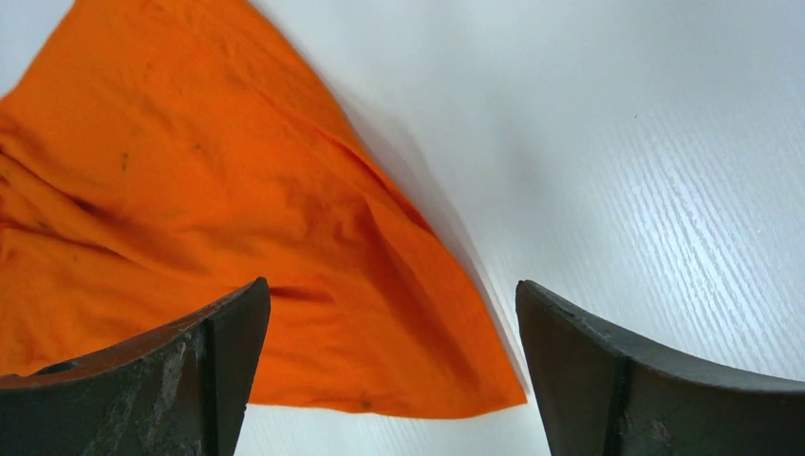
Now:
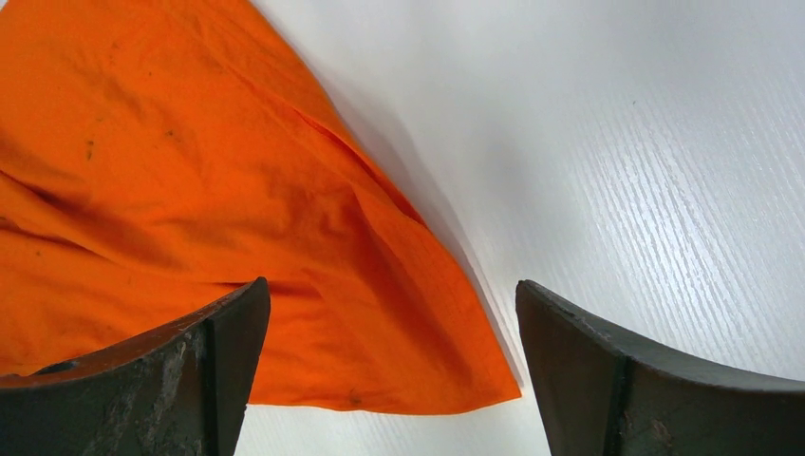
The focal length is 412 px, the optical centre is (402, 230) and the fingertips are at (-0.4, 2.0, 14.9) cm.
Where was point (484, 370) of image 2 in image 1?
[490, 375]
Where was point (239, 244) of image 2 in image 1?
[258, 251]
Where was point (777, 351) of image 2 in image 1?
[784, 363]
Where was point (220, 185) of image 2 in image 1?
[242, 195]
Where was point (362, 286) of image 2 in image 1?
[373, 292]
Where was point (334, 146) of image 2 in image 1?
[348, 159]
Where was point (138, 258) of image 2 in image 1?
[165, 264]
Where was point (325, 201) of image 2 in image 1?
[339, 211]
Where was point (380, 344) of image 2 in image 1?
[389, 348]
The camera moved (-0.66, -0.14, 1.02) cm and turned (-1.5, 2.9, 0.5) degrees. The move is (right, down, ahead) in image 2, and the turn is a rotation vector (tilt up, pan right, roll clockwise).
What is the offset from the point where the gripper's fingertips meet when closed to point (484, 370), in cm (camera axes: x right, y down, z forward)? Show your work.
In image 1: (490, 375)
Lens distortion: small
Without the rotation = (490, 375) rotated by (1.5, -2.9, -0.5) degrees = (469, 361)
Disparity in x = 469 − 484 = -15 px
Pixels from centre = 469 − 402 = 67 px
Depth = (focal length × move right − pixels from centre × move ahead) ÷ disparity = (412 × (-0.66) − 67 × 1.02) ÷ (-15) = (-271.92 − 68.34) ÷ (-15) = -340.26 ÷ (-15) = 22.7 cm
Right of the camera = (x − centre x) × depth ÷ focal length = (484 − 402) × 22.7 ÷ 412 = 4.5 cm
Down from the camera = (y − centre y) × depth ÷ focal length = (370 − 230) × 22.7 ÷ 412 = 7.7 cm
From the fingertips = (right, down, depth) − fingertips = (4.5, 7.7, 22.7) − (-0.4, 2.0, 14.9) = (4.9, 5.7, 7.8) cm
If I closed now, would that point be between the fingertips? no
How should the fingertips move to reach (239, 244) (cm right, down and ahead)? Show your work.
In image 1: (258, 251)
Lens distortion: small
Without the rotation = (258, 251) rotated by (1.5, -2.9, -0.5) degrees = (234, 242)
Disparity in x = 234 − 239 = -5 px, too small to triangulate
Depth by eye ≈ 27.9 cm
Right of the camera = (x − centre x) × depth ÷ focal length = (239 − 402) × 27.9 ÷ 412 = -11.0 cm
Down from the camera = (y − centre y) × depth ÷ focal length = (244 − 230) × 27.9 ÷ 412 = 0.9 cm
From the fingertips = (right, down, depth) − fingertips = (-11.0, 0.9, 27.9) − (-0.4, 2.0, 14.9) = (-10.6, -1.1, 13.0) cm
If I closed now, would that point be between the fingertips? no
